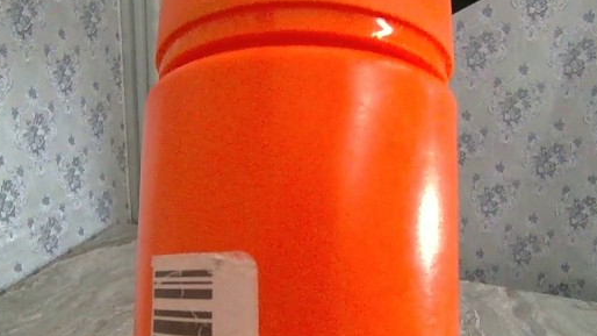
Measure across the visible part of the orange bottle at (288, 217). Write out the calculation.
Actual size: about 4.5 cm
Opposite edges: (141, 217), (457, 217)
Size in pixels = 457 - 141 = 316 px
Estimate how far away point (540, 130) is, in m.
0.595
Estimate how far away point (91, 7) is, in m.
0.594
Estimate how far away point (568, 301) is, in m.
0.581
